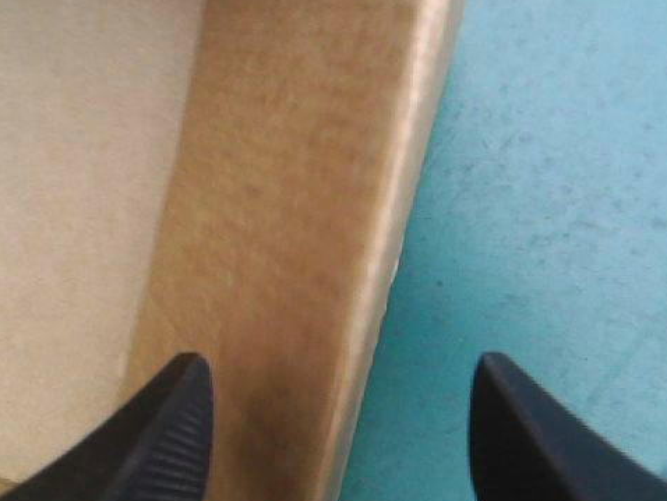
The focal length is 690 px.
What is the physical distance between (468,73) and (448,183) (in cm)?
3.5

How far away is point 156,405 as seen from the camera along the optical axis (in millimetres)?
99

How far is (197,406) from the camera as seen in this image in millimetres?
110

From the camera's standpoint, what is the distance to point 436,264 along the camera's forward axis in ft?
0.709

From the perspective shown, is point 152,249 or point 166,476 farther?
point 152,249

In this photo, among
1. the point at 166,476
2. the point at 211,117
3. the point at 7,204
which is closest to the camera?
the point at 166,476

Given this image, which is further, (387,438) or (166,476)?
(387,438)

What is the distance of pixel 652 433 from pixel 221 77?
0.164 m

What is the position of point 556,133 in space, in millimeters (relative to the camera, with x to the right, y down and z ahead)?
(68, -36, 210)

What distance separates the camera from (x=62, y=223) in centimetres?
22.2

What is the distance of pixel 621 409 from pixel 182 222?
0.467ft

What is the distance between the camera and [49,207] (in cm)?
22.2

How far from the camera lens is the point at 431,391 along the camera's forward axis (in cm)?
21.8

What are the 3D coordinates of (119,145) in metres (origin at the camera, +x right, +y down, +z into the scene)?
(-0.068, -0.033, 0.219)

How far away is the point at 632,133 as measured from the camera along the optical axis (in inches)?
8.17

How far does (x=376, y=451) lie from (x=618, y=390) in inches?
2.99

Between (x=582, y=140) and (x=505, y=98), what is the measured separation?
2.6cm

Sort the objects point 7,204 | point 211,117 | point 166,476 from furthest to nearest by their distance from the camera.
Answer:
point 7,204
point 211,117
point 166,476

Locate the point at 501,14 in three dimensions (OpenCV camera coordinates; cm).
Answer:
(5.2, -7.2, 21.0)

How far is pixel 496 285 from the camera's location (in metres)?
0.214

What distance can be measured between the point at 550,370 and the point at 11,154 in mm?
183

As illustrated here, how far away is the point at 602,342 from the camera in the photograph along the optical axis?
0.212 metres

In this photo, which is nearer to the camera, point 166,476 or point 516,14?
point 166,476
